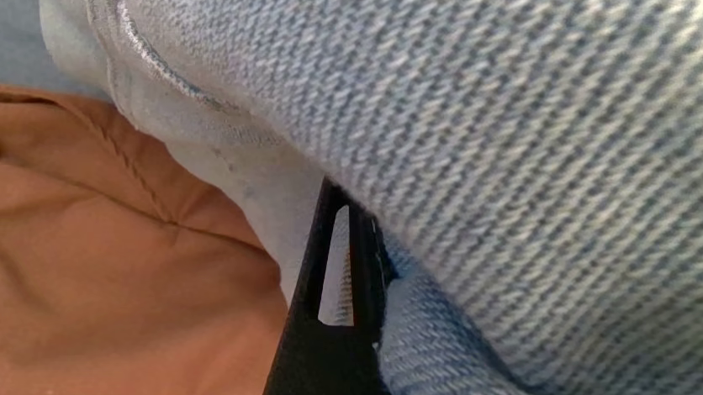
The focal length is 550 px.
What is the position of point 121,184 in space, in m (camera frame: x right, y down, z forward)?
(-0.134, -0.008, 0.319)

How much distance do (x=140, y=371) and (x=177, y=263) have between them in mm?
61

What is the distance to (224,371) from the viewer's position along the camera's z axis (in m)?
0.305

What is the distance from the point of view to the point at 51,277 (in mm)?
277

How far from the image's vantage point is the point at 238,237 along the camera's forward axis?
0.335m

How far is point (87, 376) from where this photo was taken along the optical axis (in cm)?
26.5

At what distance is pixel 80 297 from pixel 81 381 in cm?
4.2

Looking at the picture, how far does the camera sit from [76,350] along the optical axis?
10.53 inches

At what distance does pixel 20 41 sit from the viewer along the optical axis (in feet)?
1.034

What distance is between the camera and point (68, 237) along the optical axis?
0.290 meters

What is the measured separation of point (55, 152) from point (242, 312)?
0.450ft

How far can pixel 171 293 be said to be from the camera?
0.990 ft

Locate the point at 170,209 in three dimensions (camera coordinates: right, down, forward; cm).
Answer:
(-11.0, 0.7, 33.2)

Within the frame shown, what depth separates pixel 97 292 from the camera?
285 mm

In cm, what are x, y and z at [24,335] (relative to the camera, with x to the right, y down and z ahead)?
(-15.5, 6.6, 25.9)
